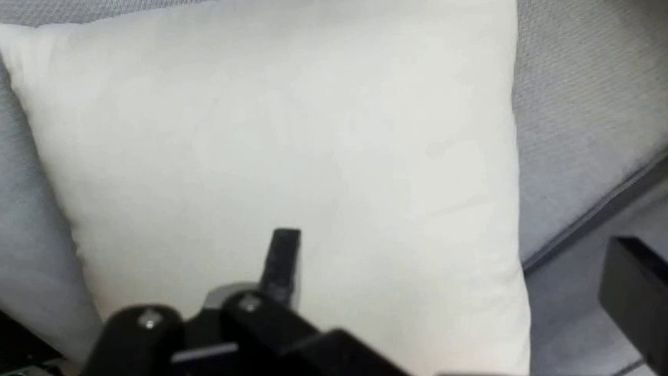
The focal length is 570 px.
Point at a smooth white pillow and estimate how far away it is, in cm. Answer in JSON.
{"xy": [301, 146], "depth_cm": 26.3}
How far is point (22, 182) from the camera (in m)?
0.405
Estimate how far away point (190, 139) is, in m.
0.266
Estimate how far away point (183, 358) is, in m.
0.110
